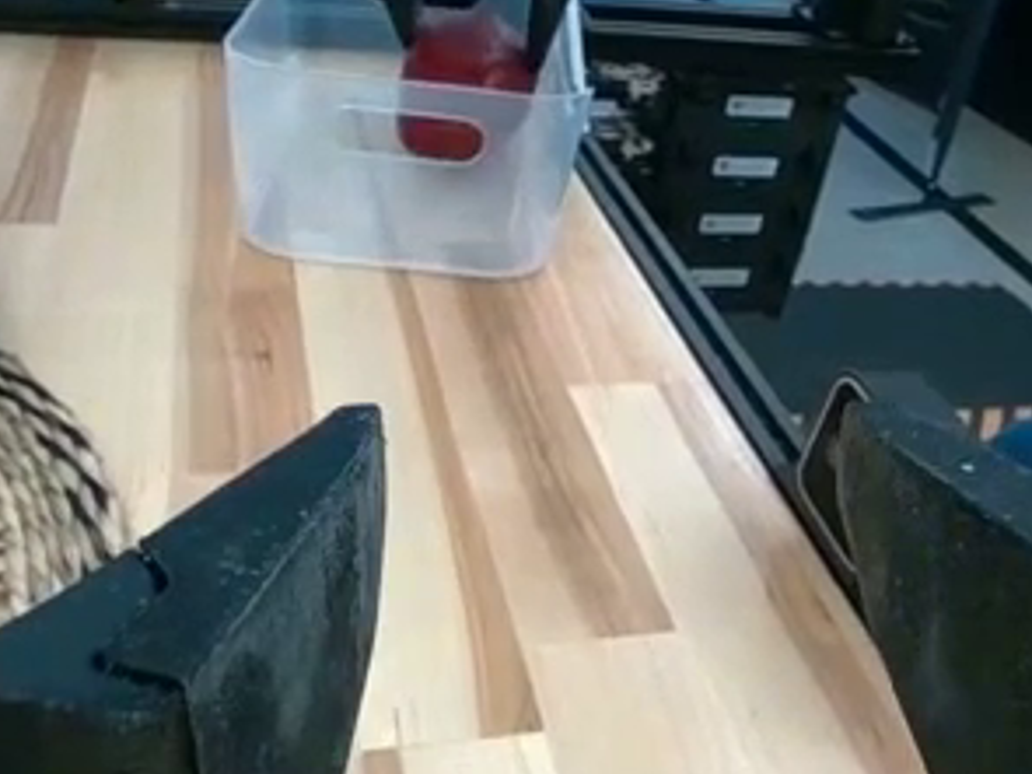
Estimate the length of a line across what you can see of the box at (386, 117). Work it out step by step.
Physical size ~ 13.3 cm
Opposite edges: (228, 72), (571, 170)
Size in pixels = sqrt((571 - 228)**2 + (170 - 72)**2) = 357 px
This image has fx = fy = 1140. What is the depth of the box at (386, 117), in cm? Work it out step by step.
Depth = focal length * physical size / size in pixels = 1140 * 13.3 / 357 = 42.5 cm
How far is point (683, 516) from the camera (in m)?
0.35
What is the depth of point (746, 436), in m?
0.39
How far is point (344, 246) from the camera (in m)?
0.45
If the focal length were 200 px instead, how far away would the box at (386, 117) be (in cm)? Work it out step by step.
Depth = focal length * physical size / size in pixels = 200 * 13.3 / 357 = 7.5 cm
